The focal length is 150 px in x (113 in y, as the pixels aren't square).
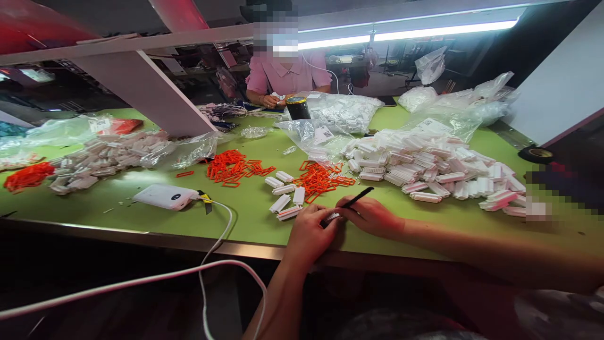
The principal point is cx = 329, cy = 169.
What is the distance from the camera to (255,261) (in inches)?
11.73

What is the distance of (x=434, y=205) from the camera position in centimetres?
32.4

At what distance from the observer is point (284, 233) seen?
310 millimetres

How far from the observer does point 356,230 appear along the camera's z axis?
29.4 cm

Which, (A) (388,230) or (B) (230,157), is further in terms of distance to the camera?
(B) (230,157)

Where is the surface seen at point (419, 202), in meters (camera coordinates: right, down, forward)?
(0.196, 0.096, 0.333)

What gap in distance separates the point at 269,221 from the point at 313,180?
0.517 ft

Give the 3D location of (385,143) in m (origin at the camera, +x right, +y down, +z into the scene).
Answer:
(0.147, -0.090, 0.401)

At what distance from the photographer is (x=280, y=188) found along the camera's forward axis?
37.7cm

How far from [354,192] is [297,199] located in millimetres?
135

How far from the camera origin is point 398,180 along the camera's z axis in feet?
1.193

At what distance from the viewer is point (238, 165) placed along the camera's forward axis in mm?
480

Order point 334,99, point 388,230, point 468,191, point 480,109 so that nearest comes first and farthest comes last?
point 388,230
point 468,191
point 480,109
point 334,99

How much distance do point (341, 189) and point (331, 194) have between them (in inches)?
1.16

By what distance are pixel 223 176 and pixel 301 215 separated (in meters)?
0.322

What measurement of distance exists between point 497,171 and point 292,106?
1.839 feet

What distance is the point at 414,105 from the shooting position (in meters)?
0.636

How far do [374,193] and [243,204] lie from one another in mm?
316

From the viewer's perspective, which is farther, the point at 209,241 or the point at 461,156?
the point at 461,156

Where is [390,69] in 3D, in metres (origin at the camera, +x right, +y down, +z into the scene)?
(1.592, -3.399, 3.980)

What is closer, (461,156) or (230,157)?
(461,156)

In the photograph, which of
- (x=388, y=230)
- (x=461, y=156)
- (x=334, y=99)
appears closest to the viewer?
(x=388, y=230)

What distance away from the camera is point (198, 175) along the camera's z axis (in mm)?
470
